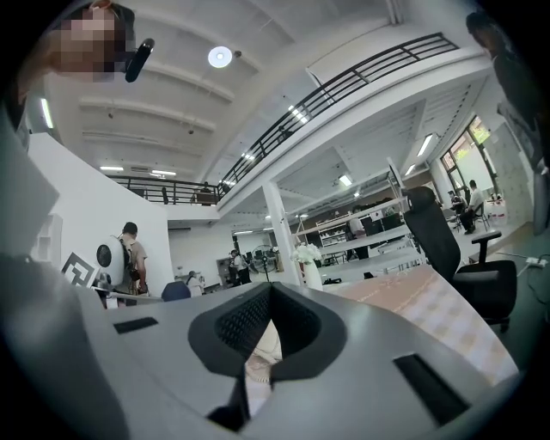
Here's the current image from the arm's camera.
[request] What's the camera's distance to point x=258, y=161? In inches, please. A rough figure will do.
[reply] 129 in
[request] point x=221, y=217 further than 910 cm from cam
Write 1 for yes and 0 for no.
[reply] 0
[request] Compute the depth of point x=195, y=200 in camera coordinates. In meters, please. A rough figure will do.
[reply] 4.18 m
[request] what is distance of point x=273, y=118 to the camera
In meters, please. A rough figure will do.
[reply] 4.85 m
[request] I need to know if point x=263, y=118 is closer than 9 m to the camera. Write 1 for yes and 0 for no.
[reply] 1
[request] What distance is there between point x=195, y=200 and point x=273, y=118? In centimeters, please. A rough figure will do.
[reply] 473 cm
